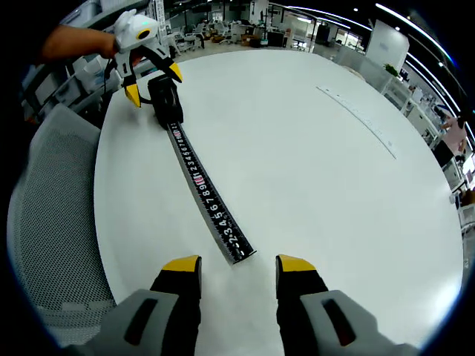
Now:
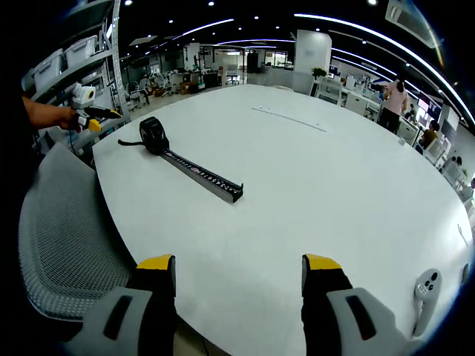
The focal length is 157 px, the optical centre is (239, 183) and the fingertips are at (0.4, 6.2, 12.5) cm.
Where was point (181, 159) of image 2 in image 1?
[185, 142]
